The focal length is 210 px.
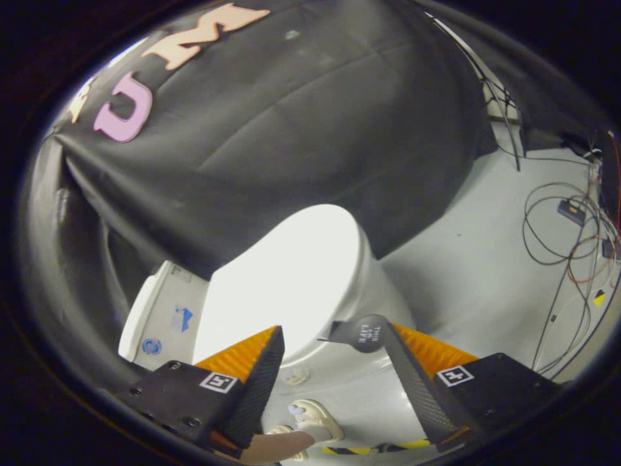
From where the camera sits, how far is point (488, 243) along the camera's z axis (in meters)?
0.351

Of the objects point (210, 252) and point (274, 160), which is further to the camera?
point (210, 252)

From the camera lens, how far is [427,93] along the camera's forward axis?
343 mm

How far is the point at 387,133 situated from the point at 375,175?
13.6 centimetres

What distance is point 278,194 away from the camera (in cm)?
56.1

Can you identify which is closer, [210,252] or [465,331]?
[465,331]

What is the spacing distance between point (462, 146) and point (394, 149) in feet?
0.755

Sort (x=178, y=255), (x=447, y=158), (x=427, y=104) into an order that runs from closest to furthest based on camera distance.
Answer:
1. (x=427, y=104)
2. (x=447, y=158)
3. (x=178, y=255)

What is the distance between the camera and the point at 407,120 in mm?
406

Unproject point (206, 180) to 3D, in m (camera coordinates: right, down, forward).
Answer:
(-0.305, -0.173, 0.528)

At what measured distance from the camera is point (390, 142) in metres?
0.449

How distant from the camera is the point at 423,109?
1.236ft

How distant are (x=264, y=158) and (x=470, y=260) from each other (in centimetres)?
57.4

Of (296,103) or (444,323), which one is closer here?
(444,323)

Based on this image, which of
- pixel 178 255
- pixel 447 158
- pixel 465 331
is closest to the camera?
pixel 465 331

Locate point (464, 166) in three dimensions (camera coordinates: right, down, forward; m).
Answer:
(0.461, -0.243, 0.475)

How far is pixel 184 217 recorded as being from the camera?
2.000 feet

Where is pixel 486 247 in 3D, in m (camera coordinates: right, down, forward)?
(0.400, 0.036, 0.349)

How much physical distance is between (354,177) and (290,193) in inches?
7.00

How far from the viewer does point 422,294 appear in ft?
1.310

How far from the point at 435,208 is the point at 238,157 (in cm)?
59.8

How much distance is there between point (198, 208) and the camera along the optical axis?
23.15 inches

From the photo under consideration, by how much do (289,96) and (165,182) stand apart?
1.531 ft
